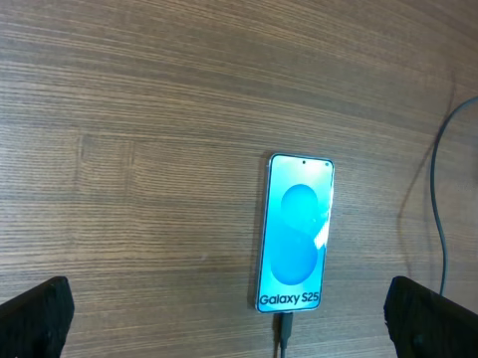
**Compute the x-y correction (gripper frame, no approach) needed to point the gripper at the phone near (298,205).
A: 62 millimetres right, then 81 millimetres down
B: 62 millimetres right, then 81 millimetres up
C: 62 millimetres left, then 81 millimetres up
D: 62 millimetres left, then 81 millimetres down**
A

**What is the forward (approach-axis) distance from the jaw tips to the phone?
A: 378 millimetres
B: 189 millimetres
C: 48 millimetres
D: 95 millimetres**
B

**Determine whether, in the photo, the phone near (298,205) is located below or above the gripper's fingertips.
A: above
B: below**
A

